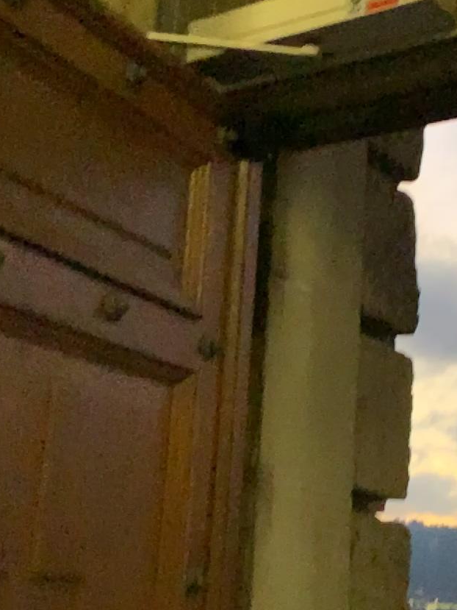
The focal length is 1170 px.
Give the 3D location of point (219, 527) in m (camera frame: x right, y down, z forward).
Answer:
(-0.02, 0.50, 2.64)

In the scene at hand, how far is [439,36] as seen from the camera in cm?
260

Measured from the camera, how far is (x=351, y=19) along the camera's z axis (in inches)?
104

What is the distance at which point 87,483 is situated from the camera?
7.44 ft

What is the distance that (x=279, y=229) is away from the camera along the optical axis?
2964mm

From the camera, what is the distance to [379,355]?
335 centimetres

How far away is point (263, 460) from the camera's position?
9.22 ft

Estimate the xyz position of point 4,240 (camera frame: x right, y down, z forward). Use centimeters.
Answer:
(-40, -11, 209)

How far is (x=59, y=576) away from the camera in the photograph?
218 cm

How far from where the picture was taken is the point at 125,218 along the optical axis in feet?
7.94

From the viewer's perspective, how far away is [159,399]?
8.17ft
